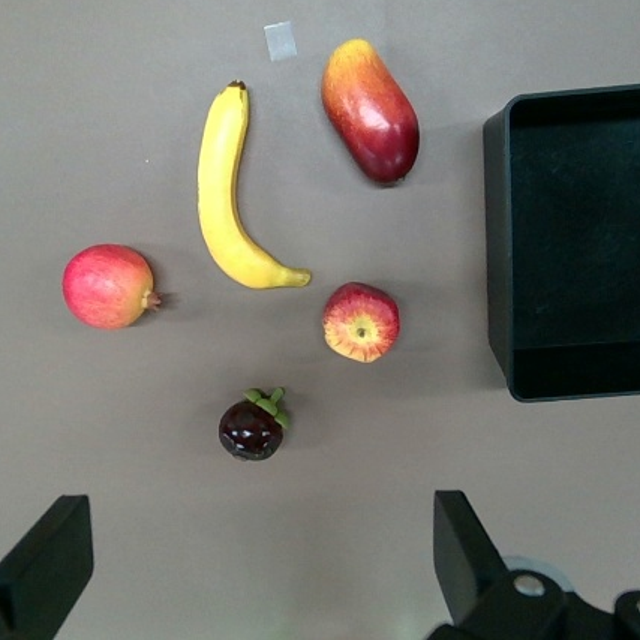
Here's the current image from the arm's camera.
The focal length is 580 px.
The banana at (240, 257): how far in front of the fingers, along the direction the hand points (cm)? 36.1 cm
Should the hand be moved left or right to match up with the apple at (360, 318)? right
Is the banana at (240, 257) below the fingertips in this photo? no
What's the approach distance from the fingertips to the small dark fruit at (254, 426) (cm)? 36.5 cm
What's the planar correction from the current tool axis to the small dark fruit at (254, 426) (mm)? left 35 mm, down 99 mm
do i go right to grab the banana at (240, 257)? no
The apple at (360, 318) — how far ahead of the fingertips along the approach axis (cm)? 33.8 cm
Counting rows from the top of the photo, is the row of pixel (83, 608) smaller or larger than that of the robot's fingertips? larger
